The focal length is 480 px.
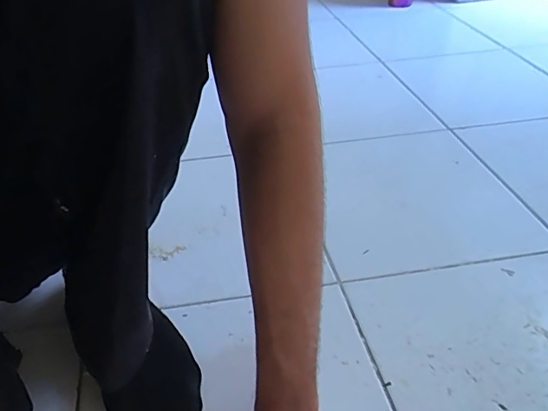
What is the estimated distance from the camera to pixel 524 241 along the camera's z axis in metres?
0.72

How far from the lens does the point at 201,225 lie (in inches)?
26.39

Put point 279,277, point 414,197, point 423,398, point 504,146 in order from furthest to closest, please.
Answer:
point 504,146
point 414,197
point 423,398
point 279,277

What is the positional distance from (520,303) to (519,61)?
75.7 cm

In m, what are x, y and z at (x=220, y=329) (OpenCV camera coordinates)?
(-0.061, 0.139, 0.543)

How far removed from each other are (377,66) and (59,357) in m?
0.90

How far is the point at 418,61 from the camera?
149.5 cm

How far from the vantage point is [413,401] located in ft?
1.59

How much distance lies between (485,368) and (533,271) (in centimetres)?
17.0

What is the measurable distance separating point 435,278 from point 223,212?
0.29 meters

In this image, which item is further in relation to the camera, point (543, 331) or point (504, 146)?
point (504, 146)

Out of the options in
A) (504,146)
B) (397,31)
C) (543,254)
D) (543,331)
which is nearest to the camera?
(543,331)

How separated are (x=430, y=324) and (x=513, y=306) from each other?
0.10 meters

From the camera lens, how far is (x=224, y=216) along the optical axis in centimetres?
68.1

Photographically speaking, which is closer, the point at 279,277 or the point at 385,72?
the point at 279,277

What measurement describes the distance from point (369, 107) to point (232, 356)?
2.358 feet

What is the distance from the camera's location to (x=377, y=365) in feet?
1.69

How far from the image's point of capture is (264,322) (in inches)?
15.51

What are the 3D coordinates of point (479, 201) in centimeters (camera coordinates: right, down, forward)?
(32.4, -0.7, 80.3)

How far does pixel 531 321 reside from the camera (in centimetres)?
55.6

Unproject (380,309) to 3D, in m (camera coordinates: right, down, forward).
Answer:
(0.118, 0.116, 0.565)

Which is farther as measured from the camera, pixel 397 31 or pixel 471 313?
pixel 397 31

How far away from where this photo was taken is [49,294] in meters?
0.52
